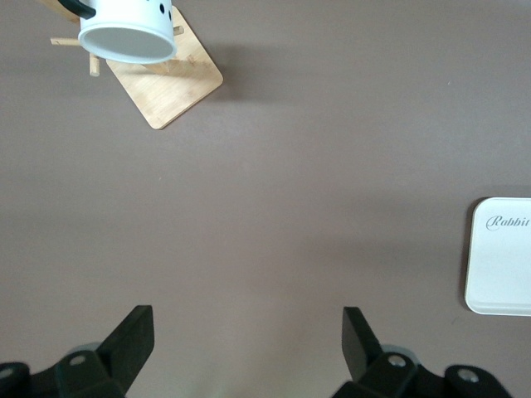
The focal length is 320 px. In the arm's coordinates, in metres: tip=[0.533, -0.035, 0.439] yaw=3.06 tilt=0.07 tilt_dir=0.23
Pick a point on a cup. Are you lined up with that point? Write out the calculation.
Cup: at (122, 31)
Spot straight below the gripper: (279, 209)
Error right in the image ≈ -0.130 m
Error up in the image ≈ 0.208 m
Image right, in the arm's axes = (cos(yaw), sin(yaw)) = (cos(3.06), sin(3.06)) = (-0.997, 0.082)
Image up, in the arm's axes = (-sin(yaw), cos(yaw)) = (-0.082, -0.997)
Move = error right × image right + error up × image up = -0.130 × (-0.997, 0.082) + 0.208 × (-0.082, -0.997) = (0.113, -0.218) m
Target = tip + move = (0.533, -0.035) + (0.113, -0.218) = (0.646, -0.253) m
Distance to move = √(0.113² + (-0.218)²) = 0.246 m
Lined up (within 0.02 m)? 0.246 ≥ 0.02, so no
